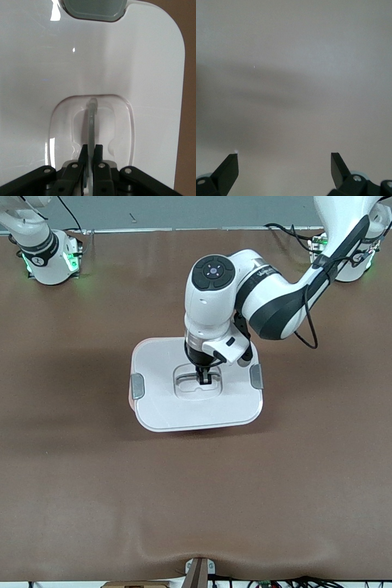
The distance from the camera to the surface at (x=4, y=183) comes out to seventeen centimetres.
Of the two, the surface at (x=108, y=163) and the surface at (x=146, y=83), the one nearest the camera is the surface at (x=108, y=163).
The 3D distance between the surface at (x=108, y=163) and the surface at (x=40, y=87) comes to ten centimetres.
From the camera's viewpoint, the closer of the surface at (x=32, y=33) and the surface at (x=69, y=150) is the surface at (x=32, y=33).
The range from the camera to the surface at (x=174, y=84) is eighteen centimetres.
